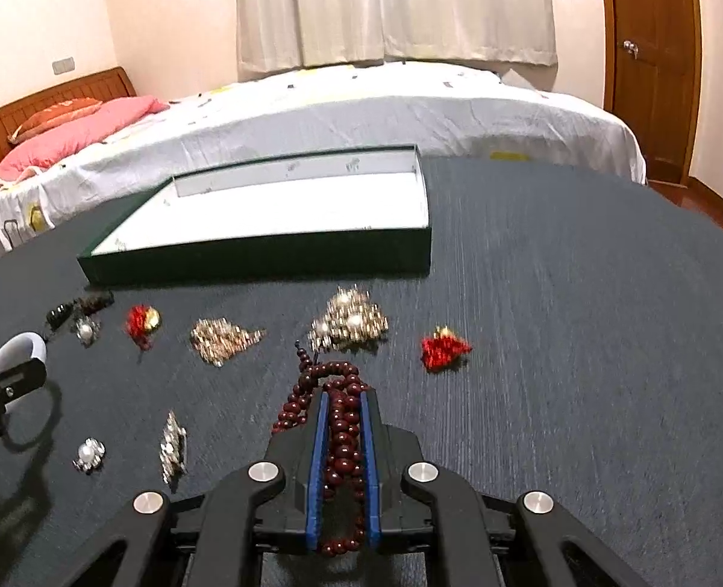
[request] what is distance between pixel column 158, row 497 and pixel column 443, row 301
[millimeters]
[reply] 205 millimeters
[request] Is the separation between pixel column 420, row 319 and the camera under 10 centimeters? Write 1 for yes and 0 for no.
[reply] 0
